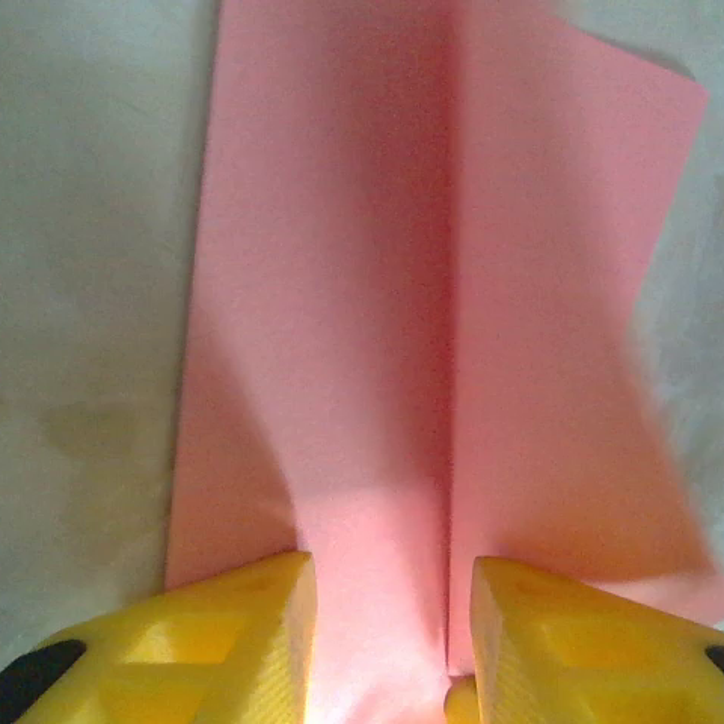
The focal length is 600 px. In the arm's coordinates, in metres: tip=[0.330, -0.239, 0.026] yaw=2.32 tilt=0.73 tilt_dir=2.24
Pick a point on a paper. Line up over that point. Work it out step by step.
Paper: at (338, 300)
Going straight down, the gripper lands at: (348, 542)
Offset right in the image: about 0.000 m
Offset up in the image: about 0.044 m
Image right, in the arm's axes = (cos(yaw), sin(yaw)) = (cos(2.32), sin(2.32)) = (-0.681, 0.732)
Image up, in the arm's axes = (-sin(yaw), cos(yaw)) = (-0.732, -0.681)
Move = offset right * image right + offset up * image up = 0.000 * (-0.681, 0.732) + 0.044 * (-0.732, -0.681) = (-0.032, -0.030) m
Target = tip + move = (0.330, -0.239) + (-0.032, -0.030) = (0.298, -0.269) m
Length of the move = sqrt((-0.032)^2 + (-0.030)^2) = 0.044 m
Already lined up (within 0.02 m)? 0.044 >= 0.02, so no
